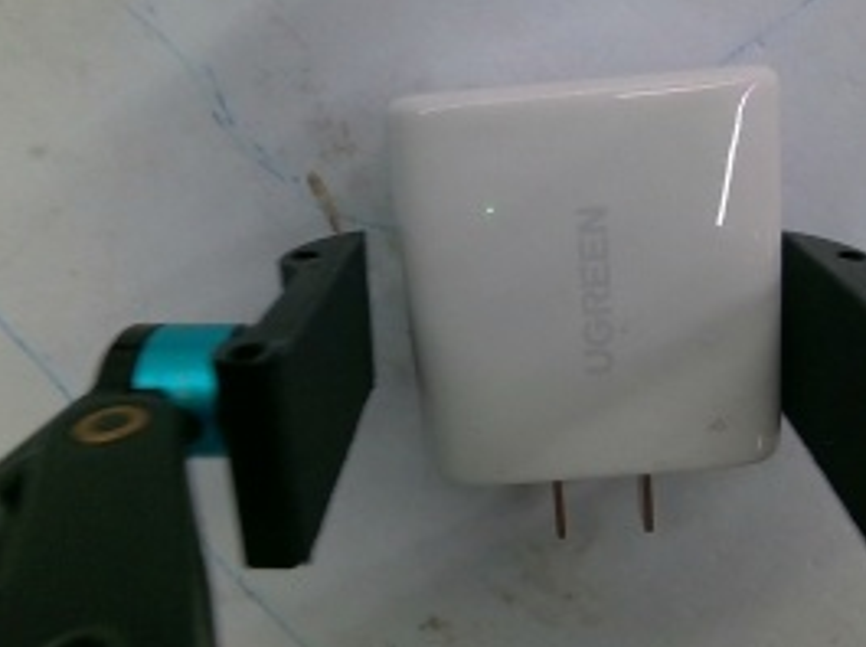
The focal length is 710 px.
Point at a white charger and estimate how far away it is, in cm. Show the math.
Location: (586, 191)
Edge pixels: (582, 82), (600, 474)
Apparent size = sqrt((600 - 582)**2 + (474 - 82)**2) = 392 px
Real size ~ 5.0 cm
Distance from the camera = focal length * real size / apparent size = 710 * 5.0 / 392 = 9.1 cm
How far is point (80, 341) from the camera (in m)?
0.111
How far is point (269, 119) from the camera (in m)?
0.103
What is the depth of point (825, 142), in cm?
10.2
